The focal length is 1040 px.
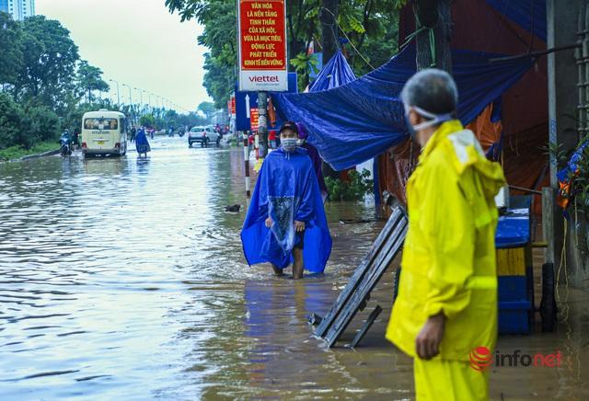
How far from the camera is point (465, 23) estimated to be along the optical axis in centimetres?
1279

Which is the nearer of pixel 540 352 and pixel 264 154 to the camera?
pixel 540 352

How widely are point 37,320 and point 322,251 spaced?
10.0 feet

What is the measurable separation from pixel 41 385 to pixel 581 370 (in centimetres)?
326

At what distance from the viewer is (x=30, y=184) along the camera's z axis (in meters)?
28.5

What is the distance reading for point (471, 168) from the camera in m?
3.52

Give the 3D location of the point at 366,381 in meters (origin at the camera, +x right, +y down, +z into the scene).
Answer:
(0.43, 1.07, 6.14)

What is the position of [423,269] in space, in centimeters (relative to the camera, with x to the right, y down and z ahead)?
(44, 23, 352)

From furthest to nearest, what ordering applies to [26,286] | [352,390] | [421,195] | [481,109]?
1. [481,109]
2. [26,286]
3. [352,390]
4. [421,195]

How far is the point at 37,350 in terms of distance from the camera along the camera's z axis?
733 centimetres

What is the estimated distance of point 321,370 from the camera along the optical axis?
6.44m

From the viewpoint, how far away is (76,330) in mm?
8000

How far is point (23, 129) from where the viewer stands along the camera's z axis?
55.9 meters

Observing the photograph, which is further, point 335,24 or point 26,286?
point 335,24

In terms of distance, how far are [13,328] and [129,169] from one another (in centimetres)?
2882

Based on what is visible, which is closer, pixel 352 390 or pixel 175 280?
pixel 352 390

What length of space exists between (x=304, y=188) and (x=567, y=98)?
2.59 meters

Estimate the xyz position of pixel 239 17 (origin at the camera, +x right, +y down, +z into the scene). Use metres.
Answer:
(-0.83, -2.78, 15.73)

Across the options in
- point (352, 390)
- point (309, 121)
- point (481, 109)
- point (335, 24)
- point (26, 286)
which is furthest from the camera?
point (335, 24)

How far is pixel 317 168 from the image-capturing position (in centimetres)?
1370

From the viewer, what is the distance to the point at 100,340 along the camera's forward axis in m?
7.60

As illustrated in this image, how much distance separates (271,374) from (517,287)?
6.06ft

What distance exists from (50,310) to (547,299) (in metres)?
4.23
